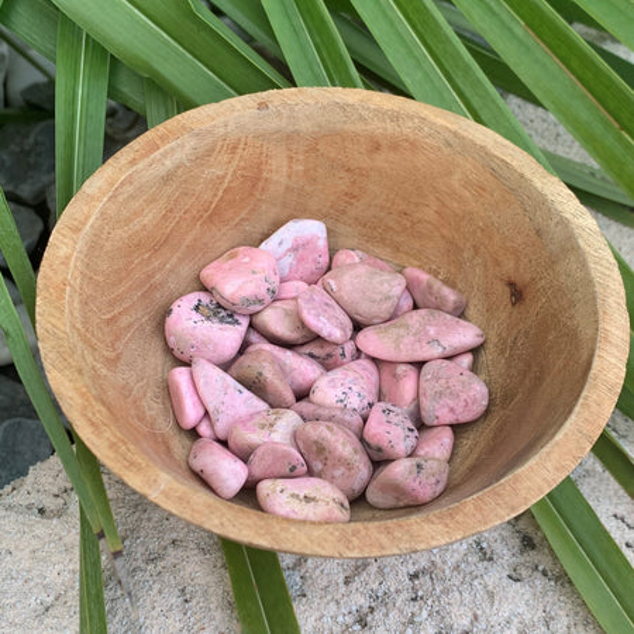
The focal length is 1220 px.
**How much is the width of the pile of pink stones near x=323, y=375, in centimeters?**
8.7

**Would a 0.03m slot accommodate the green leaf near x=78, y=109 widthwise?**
yep

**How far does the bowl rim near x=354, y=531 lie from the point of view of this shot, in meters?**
0.267

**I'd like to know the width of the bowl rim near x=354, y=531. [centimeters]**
13.6

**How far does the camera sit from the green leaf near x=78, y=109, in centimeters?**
36.4

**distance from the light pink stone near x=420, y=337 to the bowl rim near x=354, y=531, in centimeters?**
7.9

